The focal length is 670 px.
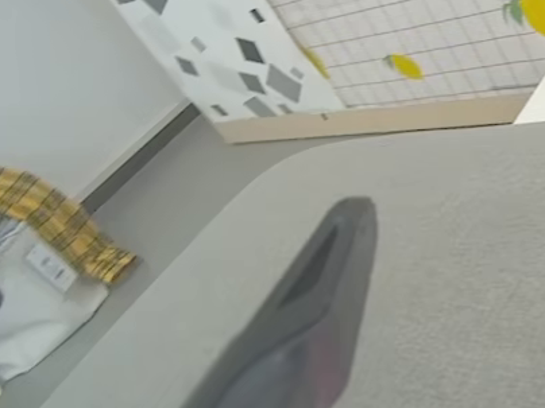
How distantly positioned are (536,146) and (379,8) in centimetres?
76.4

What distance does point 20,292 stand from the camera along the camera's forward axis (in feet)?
4.979

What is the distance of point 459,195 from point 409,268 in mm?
67

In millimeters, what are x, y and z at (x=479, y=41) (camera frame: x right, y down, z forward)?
(329, -267, 1040)

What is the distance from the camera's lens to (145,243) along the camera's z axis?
5.729 feet

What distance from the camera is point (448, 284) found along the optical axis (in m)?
0.379

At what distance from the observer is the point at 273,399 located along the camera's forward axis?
0.254 feet

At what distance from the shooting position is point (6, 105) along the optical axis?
1.977 metres

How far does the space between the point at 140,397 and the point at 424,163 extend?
0.843 feet

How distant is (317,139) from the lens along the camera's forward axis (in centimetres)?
155.9

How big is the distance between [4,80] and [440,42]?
128.2 cm

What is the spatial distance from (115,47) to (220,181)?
0.621 meters

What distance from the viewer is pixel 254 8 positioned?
4.438ft

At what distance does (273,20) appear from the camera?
1348 mm

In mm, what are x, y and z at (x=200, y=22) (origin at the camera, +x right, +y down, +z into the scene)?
(-146, -389, 1509)

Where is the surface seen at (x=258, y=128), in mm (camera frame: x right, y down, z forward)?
(-28, -185, 1707)

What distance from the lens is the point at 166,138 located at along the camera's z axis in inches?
87.70
